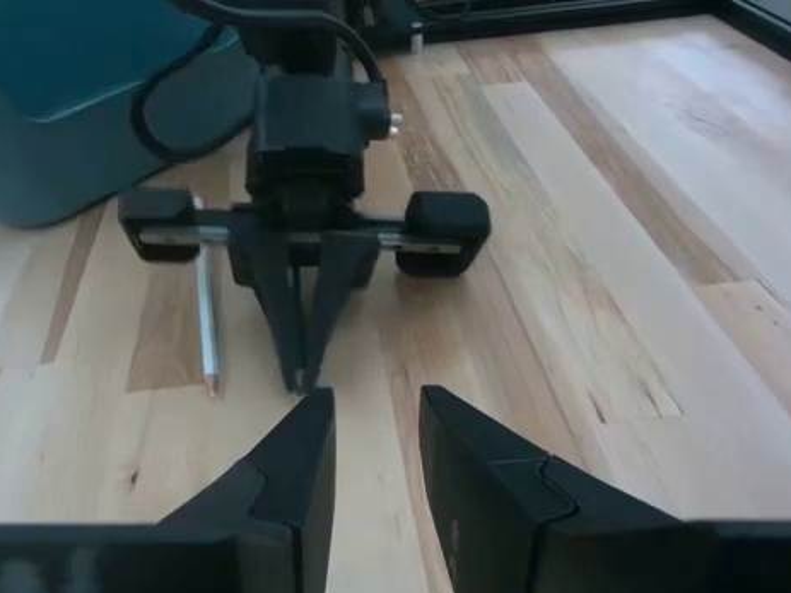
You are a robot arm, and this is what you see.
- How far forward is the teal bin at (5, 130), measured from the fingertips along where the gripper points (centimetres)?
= 24.7
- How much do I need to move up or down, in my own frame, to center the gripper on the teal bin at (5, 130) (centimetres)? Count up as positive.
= +4.1
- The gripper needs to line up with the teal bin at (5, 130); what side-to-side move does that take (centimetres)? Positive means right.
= -20.0
